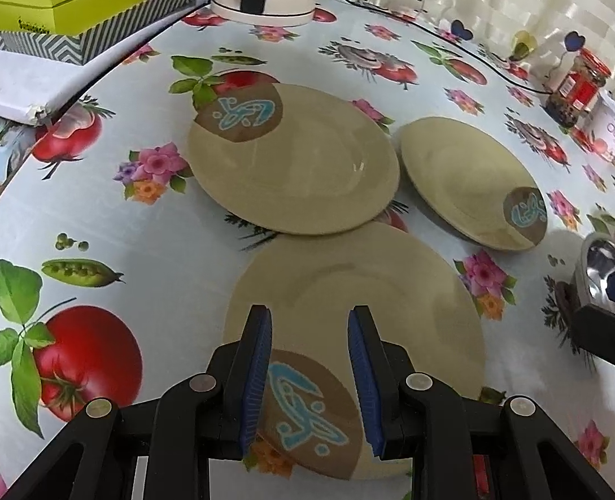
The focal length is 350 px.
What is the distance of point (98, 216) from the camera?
190 millimetres

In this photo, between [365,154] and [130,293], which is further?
[365,154]

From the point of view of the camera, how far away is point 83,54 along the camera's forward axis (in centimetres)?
25.7

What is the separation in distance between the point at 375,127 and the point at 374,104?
2.62 inches

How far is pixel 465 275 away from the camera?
8.85 inches

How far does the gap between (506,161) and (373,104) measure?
0.466 ft

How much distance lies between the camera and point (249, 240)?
0.21m

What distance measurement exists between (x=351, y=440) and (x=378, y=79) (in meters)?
0.34

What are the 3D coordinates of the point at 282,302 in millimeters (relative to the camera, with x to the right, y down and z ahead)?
(-13, 28, 182)

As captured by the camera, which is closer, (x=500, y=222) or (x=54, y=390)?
(x=54, y=390)

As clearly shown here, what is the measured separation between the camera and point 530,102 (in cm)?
44.1

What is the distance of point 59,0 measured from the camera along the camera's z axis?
21.5 centimetres

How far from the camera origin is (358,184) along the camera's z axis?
230 millimetres

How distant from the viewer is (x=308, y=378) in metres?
0.17

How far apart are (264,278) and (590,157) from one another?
1.819 feet

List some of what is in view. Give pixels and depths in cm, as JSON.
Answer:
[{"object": "steel bowl", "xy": [602, 266], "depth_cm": 23.4}]

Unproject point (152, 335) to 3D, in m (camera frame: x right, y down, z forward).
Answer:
(-0.080, 0.046, 0.165)

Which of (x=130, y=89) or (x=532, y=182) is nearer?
(x=130, y=89)
